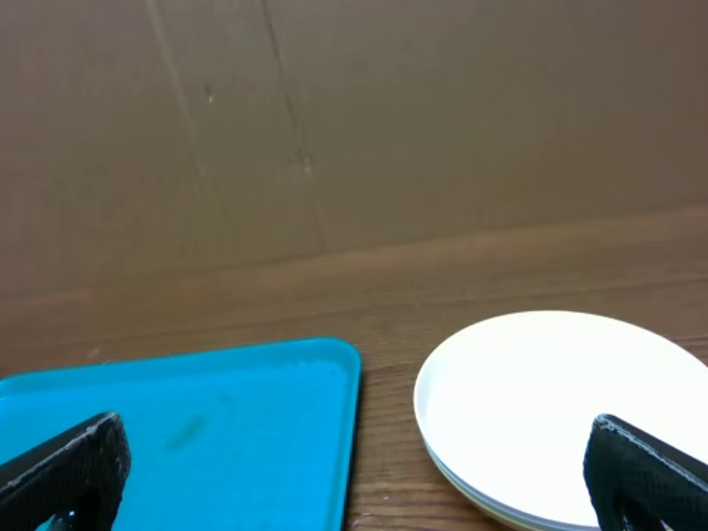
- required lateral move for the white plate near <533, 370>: right
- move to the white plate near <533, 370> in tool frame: 13.1 cm right / 14.8 cm down / 21.8 cm forward
